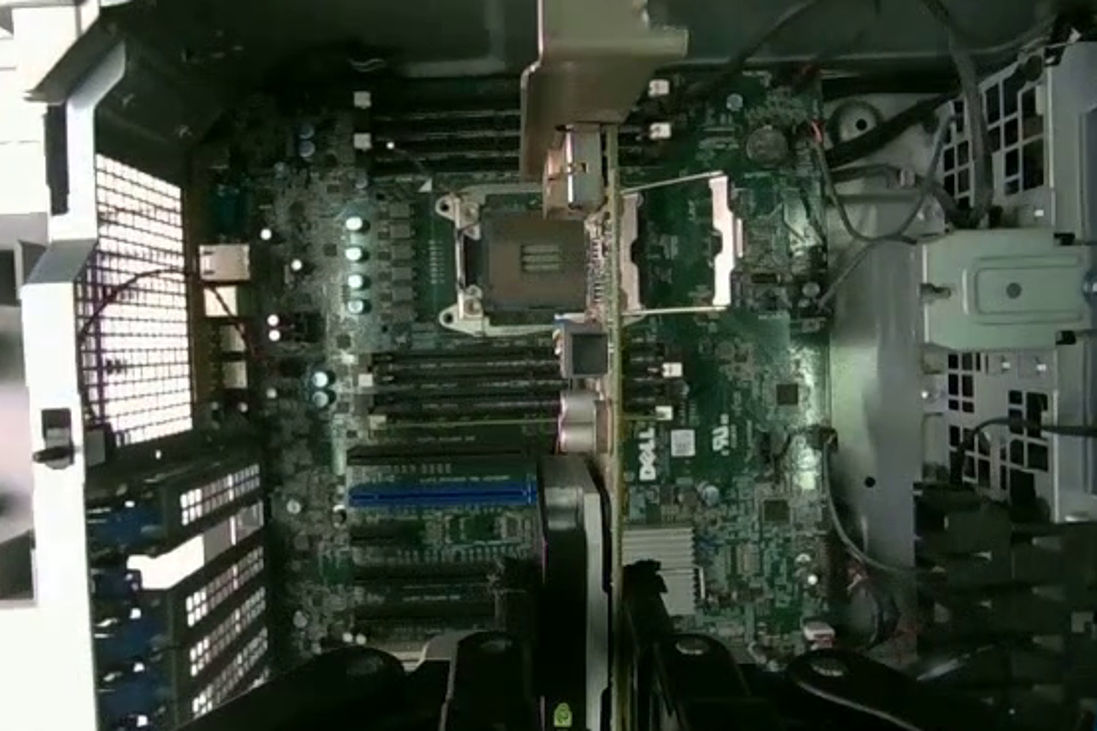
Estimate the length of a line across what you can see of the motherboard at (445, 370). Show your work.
True size ≈ 30.7 cm
Opposite edges: (210, 370), (826, 370)
Size in pixels = 826 - 210 = 616 px
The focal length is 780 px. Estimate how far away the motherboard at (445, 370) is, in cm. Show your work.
Depth = focal length * true size / size in pixels = 780 * 30.7 / 616 = 38.9 cm
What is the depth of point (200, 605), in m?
0.317
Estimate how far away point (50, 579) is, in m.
0.248
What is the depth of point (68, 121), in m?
0.260
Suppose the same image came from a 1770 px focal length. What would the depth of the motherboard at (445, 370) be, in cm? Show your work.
Depth = focal length * true size / size in pixels = 1770 * 30.7 / 616 = 88.2 cm
